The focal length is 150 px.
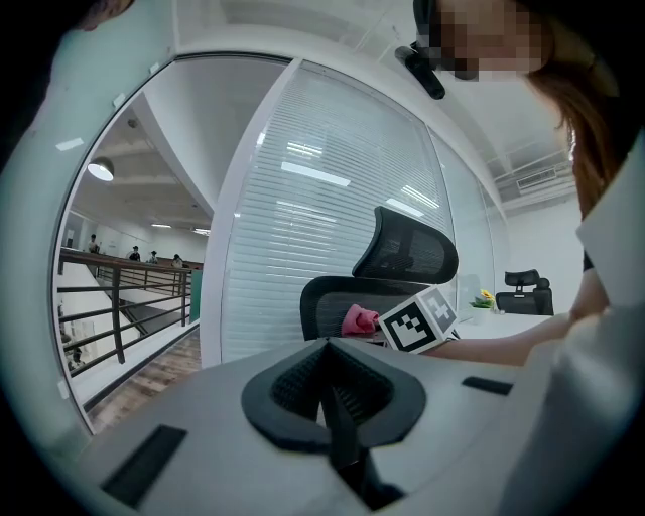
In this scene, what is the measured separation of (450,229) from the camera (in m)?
0.74

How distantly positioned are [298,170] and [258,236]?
260 millimetres

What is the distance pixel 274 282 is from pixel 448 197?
3.741 feet

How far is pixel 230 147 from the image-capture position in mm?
2009

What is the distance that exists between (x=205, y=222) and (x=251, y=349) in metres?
4.71

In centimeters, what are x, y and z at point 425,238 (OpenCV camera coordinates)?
(28.8, -5.7, 37.9)

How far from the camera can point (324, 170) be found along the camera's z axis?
496mm

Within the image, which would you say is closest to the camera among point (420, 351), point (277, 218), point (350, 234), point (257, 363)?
point (257, 363)

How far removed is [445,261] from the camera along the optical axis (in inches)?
15.03

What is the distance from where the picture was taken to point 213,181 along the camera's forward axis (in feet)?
7.08

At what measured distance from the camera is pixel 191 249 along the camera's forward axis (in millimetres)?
3455

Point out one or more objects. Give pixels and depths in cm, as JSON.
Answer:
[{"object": "chair", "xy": [403, 263], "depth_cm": 35.1}, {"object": "cloth", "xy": [360, 321], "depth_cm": 27.1}]

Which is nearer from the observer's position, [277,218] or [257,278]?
[257,278]

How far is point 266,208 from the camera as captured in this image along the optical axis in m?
0.41

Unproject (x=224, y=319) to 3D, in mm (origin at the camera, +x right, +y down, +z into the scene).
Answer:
(-244, 152, 320)

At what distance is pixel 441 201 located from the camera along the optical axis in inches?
30.04

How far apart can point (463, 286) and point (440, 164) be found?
2.837 ft

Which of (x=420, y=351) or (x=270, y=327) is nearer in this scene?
(x=420, y=351)
